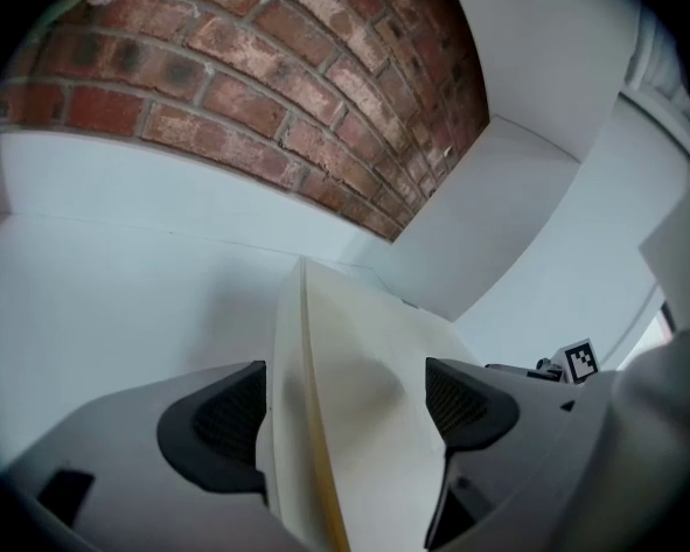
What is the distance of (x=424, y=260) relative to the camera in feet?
1.216

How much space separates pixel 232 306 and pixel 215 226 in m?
0.096

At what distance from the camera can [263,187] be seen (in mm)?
183

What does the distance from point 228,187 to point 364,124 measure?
25.4cm

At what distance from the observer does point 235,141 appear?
0.596ft

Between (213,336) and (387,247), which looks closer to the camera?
(213,336)

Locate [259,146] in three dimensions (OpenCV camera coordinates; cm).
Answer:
(-12.2, -18.5, 20.4)

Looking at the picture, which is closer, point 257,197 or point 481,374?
point 481,374

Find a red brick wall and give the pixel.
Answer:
(264, 79)

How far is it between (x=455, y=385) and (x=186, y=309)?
210 mm

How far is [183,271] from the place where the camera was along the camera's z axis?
0.472 feet

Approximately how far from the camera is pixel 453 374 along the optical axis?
0.083 meters

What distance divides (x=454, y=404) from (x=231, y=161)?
34.4cm

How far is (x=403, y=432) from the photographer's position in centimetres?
8.5

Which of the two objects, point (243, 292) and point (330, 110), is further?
point (330, 110)

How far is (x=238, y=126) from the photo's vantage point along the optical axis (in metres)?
0.169

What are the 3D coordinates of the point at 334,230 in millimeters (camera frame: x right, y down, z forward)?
(-18, -77, 293)

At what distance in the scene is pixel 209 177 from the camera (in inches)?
5.54
